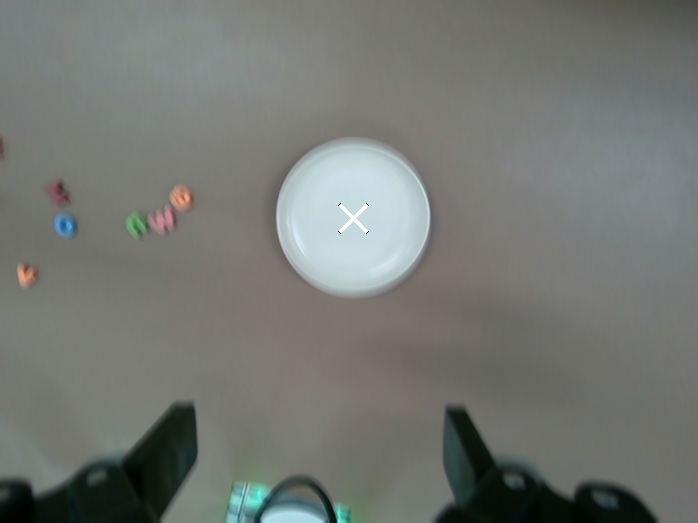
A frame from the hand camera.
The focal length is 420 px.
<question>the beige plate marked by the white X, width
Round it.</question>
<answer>20 centimeters</answer>
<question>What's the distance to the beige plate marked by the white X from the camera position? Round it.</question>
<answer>56 centimeters</answer>
